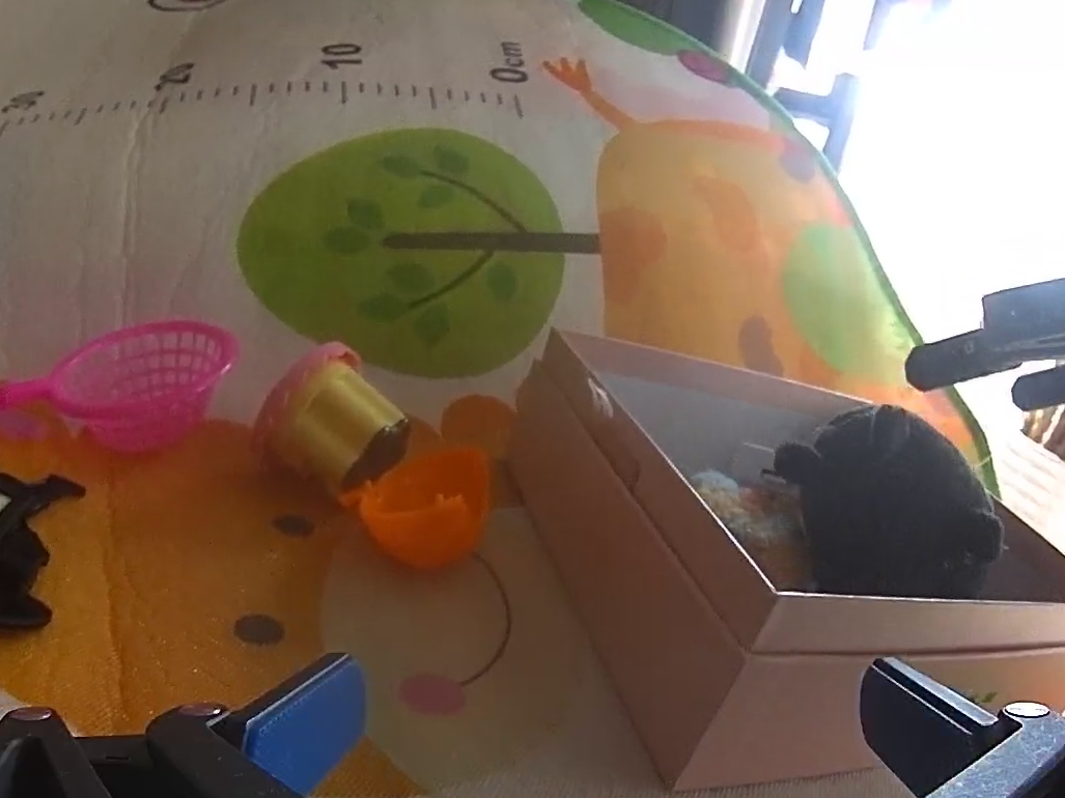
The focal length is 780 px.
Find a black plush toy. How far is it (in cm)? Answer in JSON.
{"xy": [898, 506], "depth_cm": 26.6}
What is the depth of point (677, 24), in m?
0.73
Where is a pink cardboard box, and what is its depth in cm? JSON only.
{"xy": [711, 620], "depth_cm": 20.0}
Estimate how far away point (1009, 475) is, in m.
1.74
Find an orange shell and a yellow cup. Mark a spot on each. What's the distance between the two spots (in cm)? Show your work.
Orange shell: pixel (431, 506), depth: about 26.2 cm
Yellow cup: pixel (328, 423), depth: about 26.5 cm
Offset across the image: about 4.9 cm
Depth offset = 26.5 - 26.2 = 0.3 cm
Distance = sqrt(offset across the image^2 + depth offset^2) = sqrt(4.9^2 + 0.3^2) = 4.9 cm
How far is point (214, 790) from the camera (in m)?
0.07
